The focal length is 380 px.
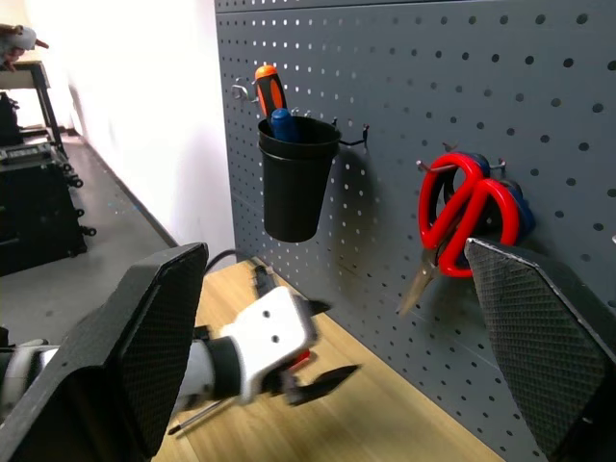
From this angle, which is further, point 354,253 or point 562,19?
point 354,253

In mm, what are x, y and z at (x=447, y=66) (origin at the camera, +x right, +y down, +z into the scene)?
(117, -133, 304)

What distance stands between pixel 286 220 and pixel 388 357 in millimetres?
231

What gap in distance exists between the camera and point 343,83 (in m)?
0.40

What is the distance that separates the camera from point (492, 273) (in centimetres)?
9.1

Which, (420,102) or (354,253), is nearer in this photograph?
(420,102)

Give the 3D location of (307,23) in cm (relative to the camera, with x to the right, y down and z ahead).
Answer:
(0.6, -22.8, 41.3)

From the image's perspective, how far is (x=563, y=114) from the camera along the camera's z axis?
251 mm

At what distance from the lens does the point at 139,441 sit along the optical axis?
0.216 feet

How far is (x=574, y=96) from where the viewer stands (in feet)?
0.80

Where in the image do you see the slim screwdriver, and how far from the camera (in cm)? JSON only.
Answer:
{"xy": [197, 417], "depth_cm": 41.2}

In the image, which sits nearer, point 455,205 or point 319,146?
point 455,205

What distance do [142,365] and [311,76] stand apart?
42.0cm

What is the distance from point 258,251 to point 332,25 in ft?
1.38

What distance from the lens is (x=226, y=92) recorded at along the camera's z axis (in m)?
0.62

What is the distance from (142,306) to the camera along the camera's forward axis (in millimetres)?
68

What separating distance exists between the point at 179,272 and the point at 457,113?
29.4cm

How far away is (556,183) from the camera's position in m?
0.27
